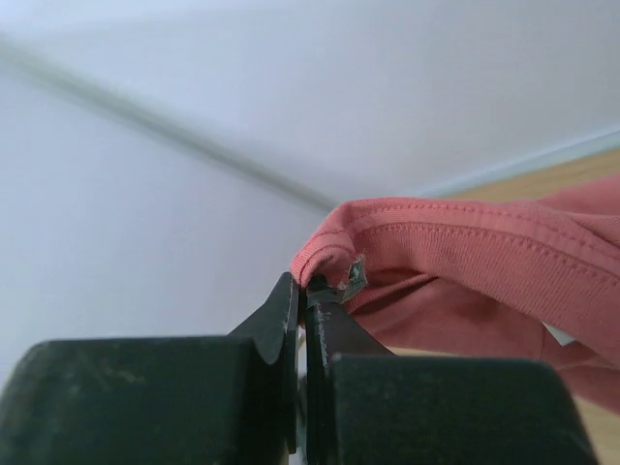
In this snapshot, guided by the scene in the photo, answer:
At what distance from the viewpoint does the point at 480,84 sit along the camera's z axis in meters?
0.588

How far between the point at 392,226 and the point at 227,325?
0.815m

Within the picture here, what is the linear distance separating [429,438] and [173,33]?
29.49 inches

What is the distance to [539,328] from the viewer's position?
176mm

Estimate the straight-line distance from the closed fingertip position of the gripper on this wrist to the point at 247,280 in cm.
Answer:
82.2

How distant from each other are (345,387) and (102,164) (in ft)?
3.011

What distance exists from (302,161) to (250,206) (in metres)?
0.179

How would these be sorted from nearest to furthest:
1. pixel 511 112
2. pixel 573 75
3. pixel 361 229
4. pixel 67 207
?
1. pixel 361 229
2. pixel 573 75
3. pixel 511 112
4. pixel 67 207

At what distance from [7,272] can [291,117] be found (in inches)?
24.52

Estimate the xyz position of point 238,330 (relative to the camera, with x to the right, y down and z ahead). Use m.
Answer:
(-0.016, 0.022, 0.084)

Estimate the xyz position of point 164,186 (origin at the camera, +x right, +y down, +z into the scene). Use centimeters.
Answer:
(-34.1, -10.5, 87.5)

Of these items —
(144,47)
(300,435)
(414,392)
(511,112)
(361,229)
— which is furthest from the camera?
(144,47)

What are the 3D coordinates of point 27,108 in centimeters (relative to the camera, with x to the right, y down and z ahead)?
(-57.2, -25.0, 75.6)

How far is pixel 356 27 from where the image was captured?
0.546 meters

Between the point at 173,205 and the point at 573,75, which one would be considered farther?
the point at 173,205

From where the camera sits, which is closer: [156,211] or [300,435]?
[300,435]

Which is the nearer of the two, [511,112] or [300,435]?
[300,435]

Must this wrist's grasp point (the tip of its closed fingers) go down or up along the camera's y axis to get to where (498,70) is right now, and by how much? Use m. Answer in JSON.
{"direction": "up", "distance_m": 0.257}

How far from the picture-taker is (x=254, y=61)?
2.175 feet

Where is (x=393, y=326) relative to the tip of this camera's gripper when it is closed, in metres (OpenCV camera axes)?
(0.042, 0.027, 0.029)

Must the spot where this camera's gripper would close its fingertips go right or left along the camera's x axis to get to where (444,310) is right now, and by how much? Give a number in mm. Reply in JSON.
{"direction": "right", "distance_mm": 66}

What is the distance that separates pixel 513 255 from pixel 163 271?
812 millimetres

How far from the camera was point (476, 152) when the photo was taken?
0.748 metres

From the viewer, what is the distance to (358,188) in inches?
39.76

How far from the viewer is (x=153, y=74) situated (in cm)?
76.6

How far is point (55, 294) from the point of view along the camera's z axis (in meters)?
0.738

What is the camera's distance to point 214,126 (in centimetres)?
90.0
